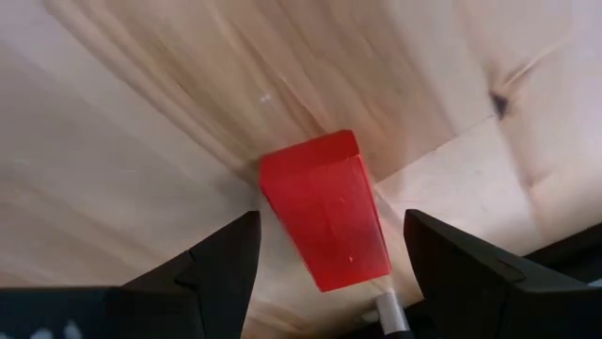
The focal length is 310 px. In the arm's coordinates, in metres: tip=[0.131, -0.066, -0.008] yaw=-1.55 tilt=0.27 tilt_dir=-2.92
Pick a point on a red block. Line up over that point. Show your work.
Red block: pixel (325, 212)
Where the gripper would land: (336, 222)
Offset right in the image: about -0.005 m
Offset up in the image: about 0.014 m
Image right, in the arm's axes = (cos(yaw), sin(yaw)) = (cos(-1.55), sin(-1.55)) = (0.021, -1.000)
Image up, in the arm's axes = (-sin(yaw), cos(yaw)) = (1.000, 0.021)
Move = offset right * image right + offset up * image up = -0.005 * (0.021, -1.000) + 0.014 * (1.000, 0.021) = (0.014, 0.005) m
Goal = tip + move = (0.131, -0.066) + (0.014, 0.005) = (0.145, -0.061) m
Length of the move = sqrt(0.014^2 + 0.005^2) = 0.015 m
Lined up before the move (within 0.02 m)? 0.015 < 0.02, so yes
